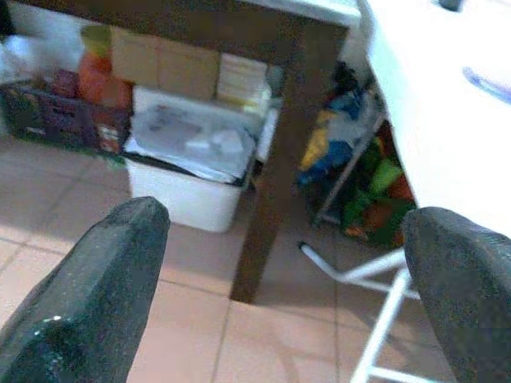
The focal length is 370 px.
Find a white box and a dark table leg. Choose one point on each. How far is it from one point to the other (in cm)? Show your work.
White box: at (200, 203), depth ≈ 100.6 cm
Dark table leg: at (316, 50), depth ≈ 50.8 cm
Offset across the image ≈ 32.3 cm
Depth offset = 100.6 - 50.8 = 49.8 cm
Distance = √(offset across the image² + depth offset²) = √(32.3² + 49.8²) = 59.4 cm
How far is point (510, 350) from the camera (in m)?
0.06
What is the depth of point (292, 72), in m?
0.54
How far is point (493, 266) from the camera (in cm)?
6.7
